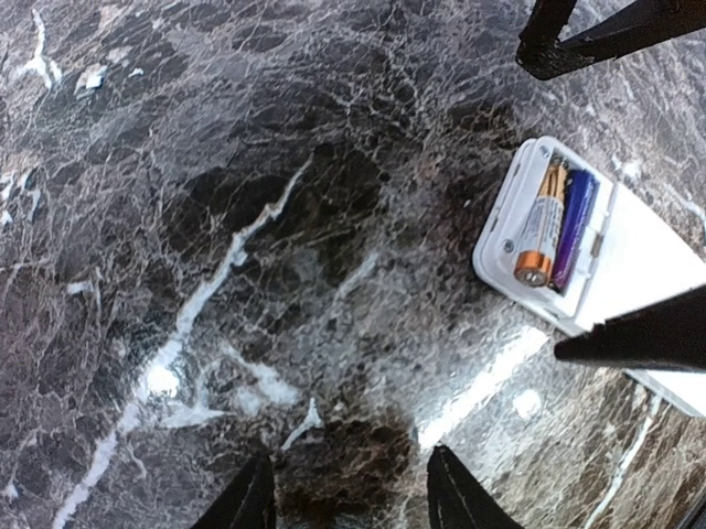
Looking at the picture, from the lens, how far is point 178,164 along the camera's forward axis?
111 mm

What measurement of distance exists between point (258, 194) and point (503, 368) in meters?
0.094

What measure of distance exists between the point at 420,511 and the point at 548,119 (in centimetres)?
14.8

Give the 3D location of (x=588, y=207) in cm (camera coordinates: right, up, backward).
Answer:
(7.9, 1.9, -10.4)

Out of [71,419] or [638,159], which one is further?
[638,159]

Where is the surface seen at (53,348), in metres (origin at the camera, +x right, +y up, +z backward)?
(-0.099, -0.028, -0.100)

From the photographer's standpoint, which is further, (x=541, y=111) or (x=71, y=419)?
(x=541, y=111)

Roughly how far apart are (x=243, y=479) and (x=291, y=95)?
0.114 m

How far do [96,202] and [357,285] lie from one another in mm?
92

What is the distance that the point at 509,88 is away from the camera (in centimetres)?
12.4

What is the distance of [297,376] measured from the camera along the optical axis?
0.348 feet

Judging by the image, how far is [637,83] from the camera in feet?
0.437

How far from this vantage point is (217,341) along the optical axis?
106 millimetres

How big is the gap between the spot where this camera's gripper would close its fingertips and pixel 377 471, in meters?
0.016

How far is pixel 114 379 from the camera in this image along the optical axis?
3.99 inches

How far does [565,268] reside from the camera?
10.1 centimetres

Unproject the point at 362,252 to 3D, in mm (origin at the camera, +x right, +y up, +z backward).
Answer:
(5, 4, -112)

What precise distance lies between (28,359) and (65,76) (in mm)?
112

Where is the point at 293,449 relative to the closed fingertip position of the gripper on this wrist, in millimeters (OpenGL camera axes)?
(-17, -1, -11)

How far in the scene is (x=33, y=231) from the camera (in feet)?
0.343

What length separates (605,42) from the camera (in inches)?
3.51

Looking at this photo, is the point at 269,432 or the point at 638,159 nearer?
the point at 269,432

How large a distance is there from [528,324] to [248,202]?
9.7 centimetres

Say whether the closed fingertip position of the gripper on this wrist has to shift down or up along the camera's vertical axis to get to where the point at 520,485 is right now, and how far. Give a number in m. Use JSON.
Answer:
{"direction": "down", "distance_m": 0.022}

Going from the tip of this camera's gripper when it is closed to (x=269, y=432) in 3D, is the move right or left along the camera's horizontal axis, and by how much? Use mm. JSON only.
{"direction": "left", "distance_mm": 24}
